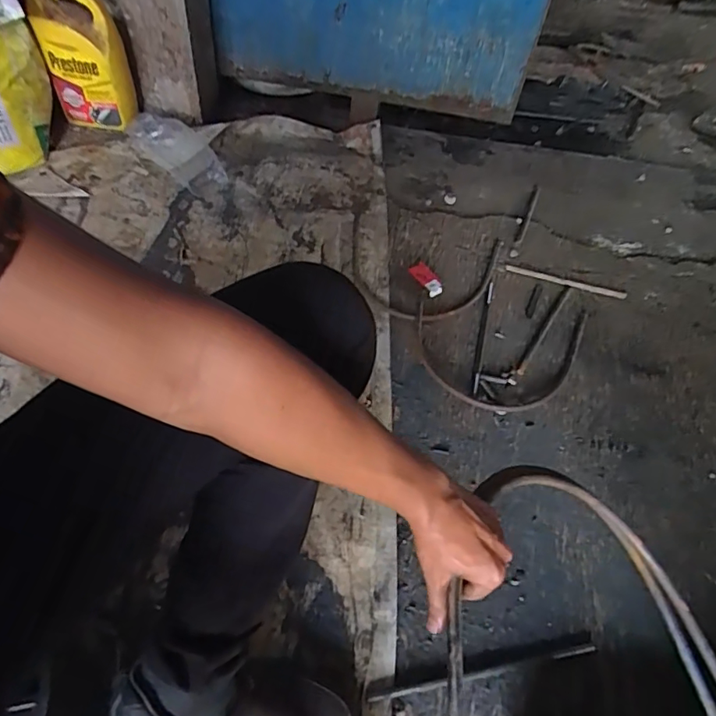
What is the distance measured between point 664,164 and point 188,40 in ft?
3.878

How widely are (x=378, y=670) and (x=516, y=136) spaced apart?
4.072 feet

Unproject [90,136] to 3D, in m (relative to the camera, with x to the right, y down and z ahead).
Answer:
(-0.680, -0.557, 1.286)

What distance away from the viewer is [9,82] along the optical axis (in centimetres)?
114.8

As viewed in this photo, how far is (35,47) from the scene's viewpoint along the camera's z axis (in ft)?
3.747

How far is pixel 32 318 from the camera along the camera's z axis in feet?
0.742

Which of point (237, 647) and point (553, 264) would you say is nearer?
point (237, 647)

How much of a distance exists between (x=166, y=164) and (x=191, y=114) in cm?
23.1

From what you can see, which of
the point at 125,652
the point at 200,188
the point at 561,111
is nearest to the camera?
the point at 125,652

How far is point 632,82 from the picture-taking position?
60.32 inches

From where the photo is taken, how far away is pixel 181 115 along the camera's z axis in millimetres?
1360

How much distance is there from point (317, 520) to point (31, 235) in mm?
578

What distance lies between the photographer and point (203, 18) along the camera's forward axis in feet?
4.201

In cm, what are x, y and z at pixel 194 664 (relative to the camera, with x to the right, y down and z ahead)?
(-15.5, 29.1, 45.4)

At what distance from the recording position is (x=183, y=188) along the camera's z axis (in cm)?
120.0

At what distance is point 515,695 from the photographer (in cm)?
60.5

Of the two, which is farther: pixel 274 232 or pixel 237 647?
pixel 274 232

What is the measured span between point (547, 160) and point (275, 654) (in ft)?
4.098

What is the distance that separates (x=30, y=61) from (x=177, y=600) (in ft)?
4.168

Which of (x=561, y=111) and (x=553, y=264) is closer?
(x=553, y=264)

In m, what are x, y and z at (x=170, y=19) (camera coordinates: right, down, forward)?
(-0.439, -0.779, 1.214)

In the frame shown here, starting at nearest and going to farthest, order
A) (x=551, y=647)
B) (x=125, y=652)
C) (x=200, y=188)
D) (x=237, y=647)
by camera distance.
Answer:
(x=237, y=647), (x=125, y=652), (x=551, y=647), (x=200, y=188)

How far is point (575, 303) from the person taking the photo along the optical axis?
102.8 cm
